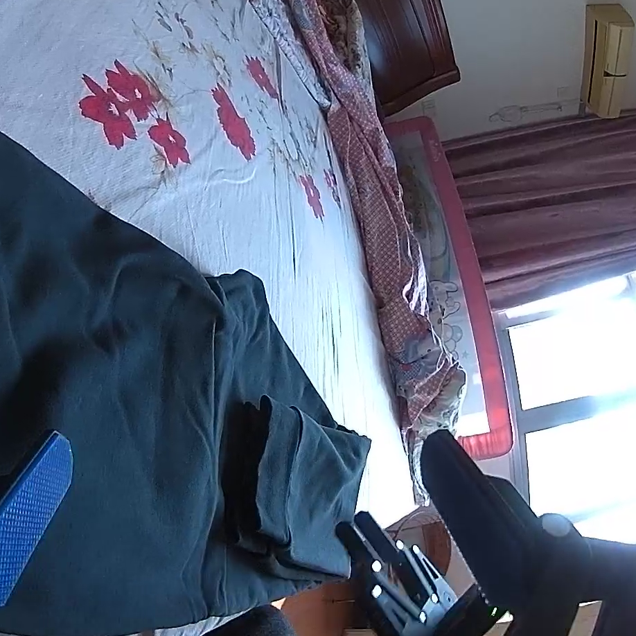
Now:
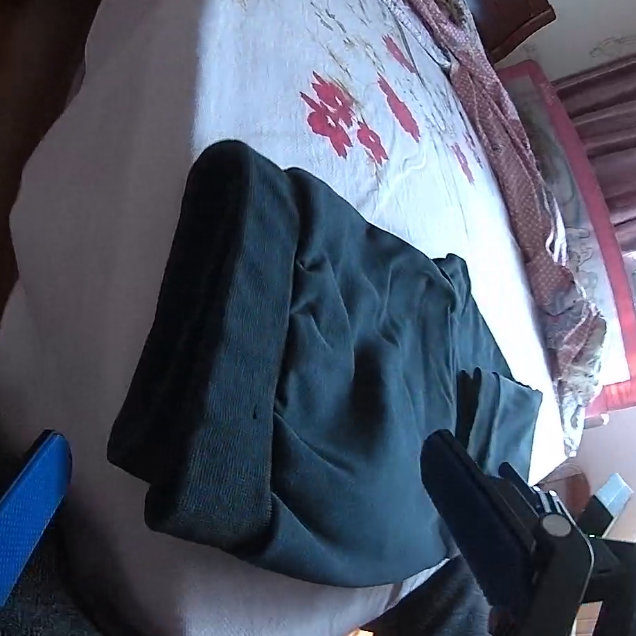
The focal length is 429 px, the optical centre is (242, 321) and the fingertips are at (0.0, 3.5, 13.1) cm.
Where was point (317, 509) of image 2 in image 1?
out of view
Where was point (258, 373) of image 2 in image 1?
out of view
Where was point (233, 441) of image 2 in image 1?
out of view
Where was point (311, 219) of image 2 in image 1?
out of view
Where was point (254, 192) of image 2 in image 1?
out of view
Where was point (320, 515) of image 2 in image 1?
out of view
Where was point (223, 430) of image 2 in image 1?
out of view
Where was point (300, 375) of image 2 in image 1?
out of view
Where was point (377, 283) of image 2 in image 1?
[94, 276]
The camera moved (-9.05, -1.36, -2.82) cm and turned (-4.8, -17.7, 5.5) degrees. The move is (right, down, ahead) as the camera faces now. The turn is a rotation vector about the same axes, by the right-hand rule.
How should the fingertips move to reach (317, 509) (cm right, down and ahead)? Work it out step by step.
Same point in image 1: out of view, so can't triangulate
Depth: about 14.3 cm
Right of the camera: about 2.7 cm
Down from the camera: about 6.8 cm
From the fingertips = (right, down, depth) - fingertips = (2.7, 6.8, 14.3) - (0.0, 3.5, 13.1) = (2.7, 3.3, 1.2) cm
If I closed now, would that point be between the fingertips? no
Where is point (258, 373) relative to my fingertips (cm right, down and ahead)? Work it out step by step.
Same point in image 1: out of view, so can't triangulate
Depth: about 13.5 cm
Right of the camera = (x - centre x) * depth / focal length = (258 - 242) * 13.5 / 429 = 0.5 cm
Down from the camera = (y - centre y) * depth / focal length = (373 - 321) * 13.5 / 429 = 1.6 cm
From the fingertips = (right, down, depth) - fingertips = (0.5, 1.6, 13.5) - (0.0, 3.5, 13.1) = (0.5, -1.9, 0.4) cm
If I closed now, would that point be between the fingertips? maybe
